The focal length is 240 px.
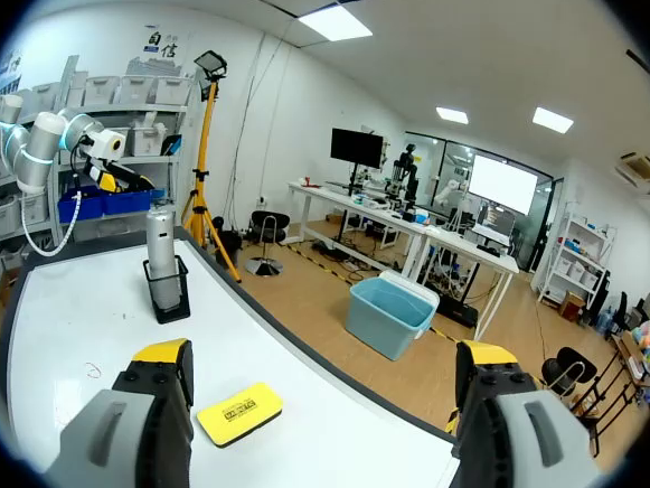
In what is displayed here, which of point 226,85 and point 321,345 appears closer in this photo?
point 321,345

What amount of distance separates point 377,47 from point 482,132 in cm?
320.3

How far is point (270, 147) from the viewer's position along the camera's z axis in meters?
2.787

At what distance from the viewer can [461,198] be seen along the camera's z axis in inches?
95.64

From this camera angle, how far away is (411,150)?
3611 millimetres

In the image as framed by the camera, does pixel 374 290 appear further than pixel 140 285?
Yes

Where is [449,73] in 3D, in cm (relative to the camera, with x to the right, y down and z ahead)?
(163.4, -223.9, 217.0)

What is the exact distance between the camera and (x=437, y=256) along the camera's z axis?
259.8 centimetres

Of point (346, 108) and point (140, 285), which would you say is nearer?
point (140, 285)

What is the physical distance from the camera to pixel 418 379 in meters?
1.217

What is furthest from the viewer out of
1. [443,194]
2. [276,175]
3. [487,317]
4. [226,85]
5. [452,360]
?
[276,175]

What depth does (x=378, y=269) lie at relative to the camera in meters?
2.657

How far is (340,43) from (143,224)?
3040mm

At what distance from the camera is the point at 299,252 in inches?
107.71

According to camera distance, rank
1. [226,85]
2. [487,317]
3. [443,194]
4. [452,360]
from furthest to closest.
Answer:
[443,194]
[226,85]
[487,317]
[452,360]

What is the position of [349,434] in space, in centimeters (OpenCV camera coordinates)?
(3.3, 25.5, 23.8)

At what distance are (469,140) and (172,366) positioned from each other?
5.996m

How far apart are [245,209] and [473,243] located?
2577mm

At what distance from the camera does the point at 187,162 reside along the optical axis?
2.039 meters

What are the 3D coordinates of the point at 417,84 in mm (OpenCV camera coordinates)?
(1461, -2504, 2878)

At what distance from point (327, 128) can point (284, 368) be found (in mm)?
3649

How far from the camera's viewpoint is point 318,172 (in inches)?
142.13

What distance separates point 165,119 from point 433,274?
3233 mm
